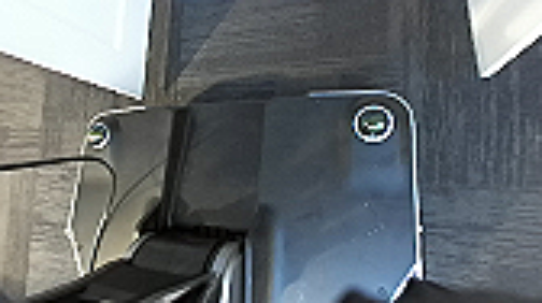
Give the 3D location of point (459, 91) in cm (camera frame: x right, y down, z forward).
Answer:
(43.6, -13.8, 62.0)

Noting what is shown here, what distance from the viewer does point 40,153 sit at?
3.422ft

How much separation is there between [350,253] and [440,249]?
0.346 meters

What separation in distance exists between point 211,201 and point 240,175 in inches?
2.85

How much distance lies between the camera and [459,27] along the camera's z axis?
0.626 m

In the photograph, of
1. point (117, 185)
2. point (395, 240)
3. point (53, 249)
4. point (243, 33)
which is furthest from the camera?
point (53, 249)

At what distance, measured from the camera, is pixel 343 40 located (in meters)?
0.714

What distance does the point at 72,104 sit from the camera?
1.003 meters

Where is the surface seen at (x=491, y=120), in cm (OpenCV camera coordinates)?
(48.9, -7.1, 59.6)

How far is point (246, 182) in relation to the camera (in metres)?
0.509

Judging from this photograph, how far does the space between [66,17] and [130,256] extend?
590 mm

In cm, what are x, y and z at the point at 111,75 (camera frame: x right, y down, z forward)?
(-40.6, -21.0, 75.1)

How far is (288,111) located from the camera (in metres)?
0.478

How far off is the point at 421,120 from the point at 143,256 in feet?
2.064

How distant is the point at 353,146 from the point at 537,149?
1.446 ft

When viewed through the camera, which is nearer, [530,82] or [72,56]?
[530,82]

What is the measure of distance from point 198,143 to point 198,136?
1.4cm

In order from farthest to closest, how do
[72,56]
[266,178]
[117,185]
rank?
1. [72,56]
2. [117,185]
3. [266,178]

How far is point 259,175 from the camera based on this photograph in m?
0.473

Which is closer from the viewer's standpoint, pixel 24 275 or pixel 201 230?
pixel 201 230

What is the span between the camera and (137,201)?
0.544m

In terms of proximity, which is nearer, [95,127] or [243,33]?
[95,127]

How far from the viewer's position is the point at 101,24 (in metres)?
0.744
